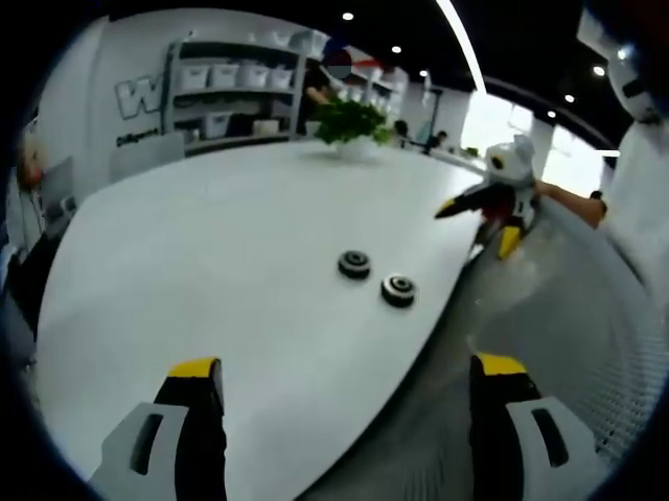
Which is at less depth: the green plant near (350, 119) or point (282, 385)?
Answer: point (282, 385)
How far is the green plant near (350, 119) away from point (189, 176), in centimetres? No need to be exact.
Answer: 64
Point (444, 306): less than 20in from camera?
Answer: Yes.
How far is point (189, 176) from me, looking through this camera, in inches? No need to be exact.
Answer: 23
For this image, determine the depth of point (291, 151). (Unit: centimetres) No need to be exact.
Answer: 97
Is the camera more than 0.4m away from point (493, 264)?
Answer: No.
